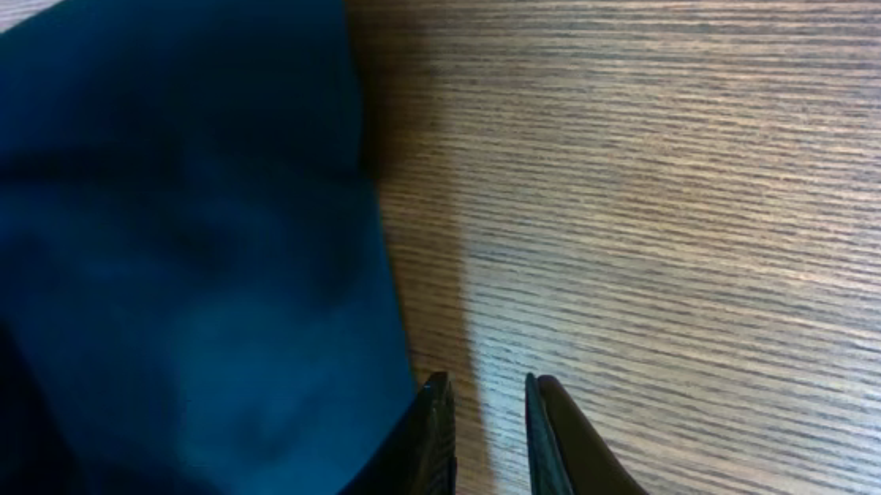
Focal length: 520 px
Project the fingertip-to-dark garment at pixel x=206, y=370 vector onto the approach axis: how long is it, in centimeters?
Still 5 cm.
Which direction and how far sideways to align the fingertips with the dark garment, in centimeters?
9 cm left or so.
